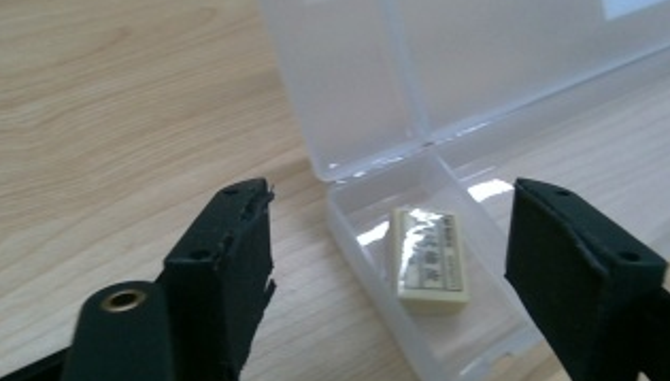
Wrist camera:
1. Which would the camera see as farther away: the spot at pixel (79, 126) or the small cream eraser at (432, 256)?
the spot at pixel (79, 126)
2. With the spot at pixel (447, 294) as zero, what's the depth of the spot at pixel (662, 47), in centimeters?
7.3 cm
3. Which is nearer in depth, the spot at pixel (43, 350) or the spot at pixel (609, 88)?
the spot at pixel (43, 350)
